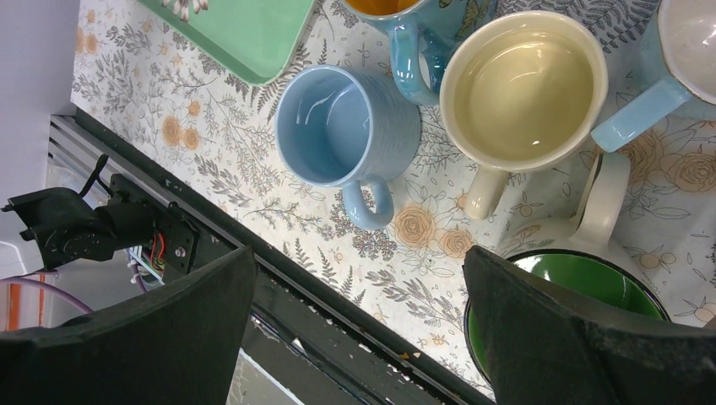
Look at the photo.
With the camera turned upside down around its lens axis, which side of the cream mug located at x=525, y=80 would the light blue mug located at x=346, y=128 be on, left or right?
Right.

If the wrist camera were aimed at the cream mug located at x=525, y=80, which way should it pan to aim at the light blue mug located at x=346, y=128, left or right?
Left.

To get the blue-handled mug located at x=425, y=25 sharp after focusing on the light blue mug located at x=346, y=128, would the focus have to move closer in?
Yes.

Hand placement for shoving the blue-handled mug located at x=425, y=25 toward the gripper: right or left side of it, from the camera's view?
Right.

